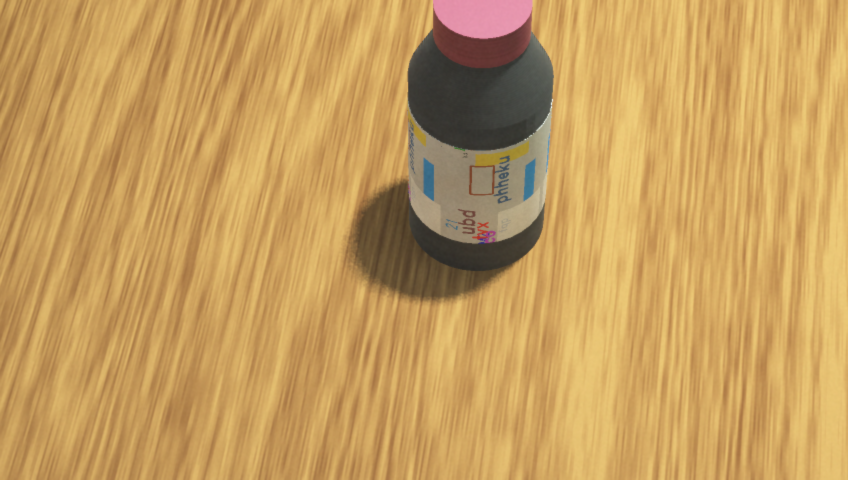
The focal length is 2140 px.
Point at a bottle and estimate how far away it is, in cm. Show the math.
Location: (479, 134)
Edge pixels: (408, 135), (549, 135)
Apparent size = 549 - 408 = 141 px
Physical size ~ 4.5 cm
Depth = focal length * physical size / apparent size = 2140 * 4.5 / 141 = 68.3 cm
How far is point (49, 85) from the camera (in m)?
0.76
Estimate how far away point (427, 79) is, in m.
0.66
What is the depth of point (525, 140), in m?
0.67
